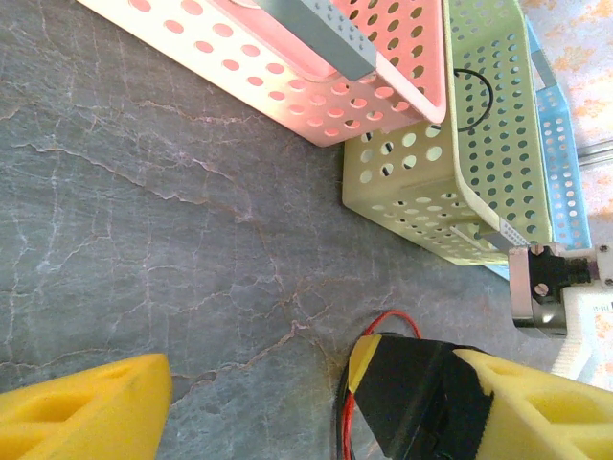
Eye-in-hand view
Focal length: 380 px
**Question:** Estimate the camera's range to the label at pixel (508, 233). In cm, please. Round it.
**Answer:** approximately 24 centimetres

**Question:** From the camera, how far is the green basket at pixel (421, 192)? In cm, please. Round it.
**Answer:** approximately 21 centimetres

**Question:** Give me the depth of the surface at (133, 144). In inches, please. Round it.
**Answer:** approximately 6 inches

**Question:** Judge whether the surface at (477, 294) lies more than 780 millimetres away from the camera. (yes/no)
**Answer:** no

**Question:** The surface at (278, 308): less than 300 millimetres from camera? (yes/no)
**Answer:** yes

